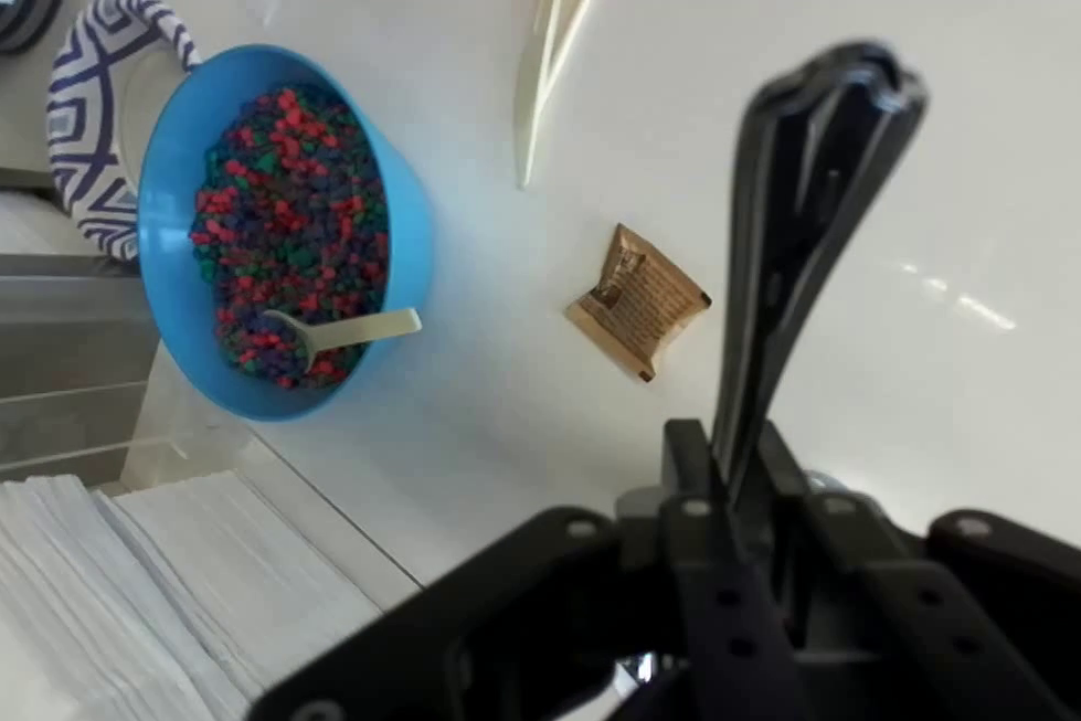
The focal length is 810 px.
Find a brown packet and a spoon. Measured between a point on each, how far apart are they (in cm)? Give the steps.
Brown packet: pixel (645, 301), depth ≈ 36.1 cm
Spoon: pixel (390, 324), depth ≈ 34.1 cm
Gap in the image plane ≈ 11.0 cm
Depth gap = 36.1 - 34.1 = 2.0 cm
Distance = √(gap in the image plane² + depth gap²) = √(11.0² + 2.0²) = 11.2 cm
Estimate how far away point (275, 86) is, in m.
0.400
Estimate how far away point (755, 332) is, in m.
0.138
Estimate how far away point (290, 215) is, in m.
0.433
